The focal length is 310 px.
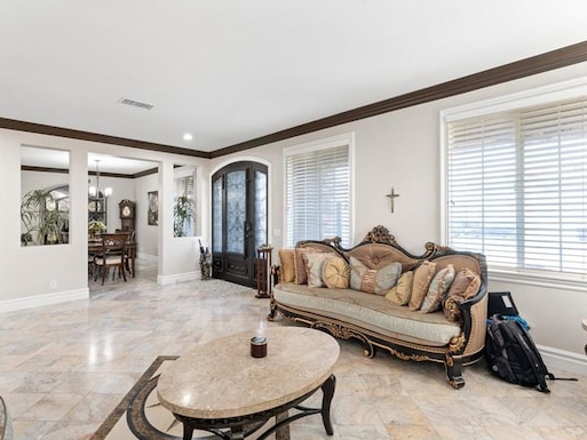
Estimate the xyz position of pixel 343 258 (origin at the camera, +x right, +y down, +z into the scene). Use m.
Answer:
(0.64, 0.51, 4.08)

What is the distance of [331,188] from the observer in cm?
470

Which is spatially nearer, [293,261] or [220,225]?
[293,261]

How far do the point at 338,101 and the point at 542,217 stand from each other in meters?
2.46

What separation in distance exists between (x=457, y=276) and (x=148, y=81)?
363 centimetres

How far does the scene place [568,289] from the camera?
2909 millimetres

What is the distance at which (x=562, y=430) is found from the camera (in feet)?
6.81

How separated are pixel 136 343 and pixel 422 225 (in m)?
3.44

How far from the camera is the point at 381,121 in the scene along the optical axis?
409 centimetres

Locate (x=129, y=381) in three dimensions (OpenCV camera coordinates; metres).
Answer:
(-1.35, 1.33, 2.45)

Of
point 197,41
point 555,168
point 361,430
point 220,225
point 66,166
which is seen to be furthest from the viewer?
point 66,166

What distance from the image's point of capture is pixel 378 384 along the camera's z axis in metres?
2.57

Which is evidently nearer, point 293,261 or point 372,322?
point 372,322

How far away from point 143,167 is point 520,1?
8.39m

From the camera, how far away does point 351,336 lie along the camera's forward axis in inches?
125

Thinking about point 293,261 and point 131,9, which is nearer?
point 131,9

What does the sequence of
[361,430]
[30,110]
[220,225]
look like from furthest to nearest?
[220,225] > [30,110] > [361,430]

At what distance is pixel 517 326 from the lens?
2758 mm

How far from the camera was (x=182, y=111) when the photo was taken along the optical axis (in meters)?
4.16

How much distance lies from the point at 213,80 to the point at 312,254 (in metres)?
2.34

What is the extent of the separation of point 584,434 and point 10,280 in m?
6.27

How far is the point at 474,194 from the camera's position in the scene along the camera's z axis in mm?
3423

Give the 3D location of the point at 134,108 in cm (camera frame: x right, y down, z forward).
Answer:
(-210, -147, 397)
